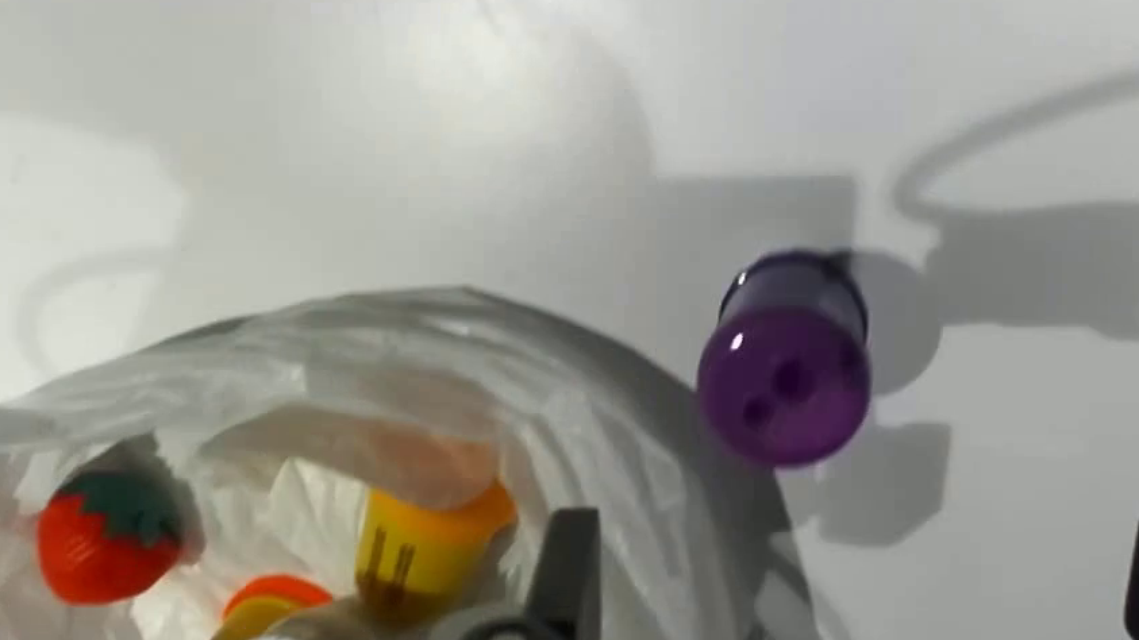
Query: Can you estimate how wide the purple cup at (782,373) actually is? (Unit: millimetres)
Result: roughly 42 mm
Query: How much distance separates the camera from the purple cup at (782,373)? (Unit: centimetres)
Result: roughly 25.1 cm
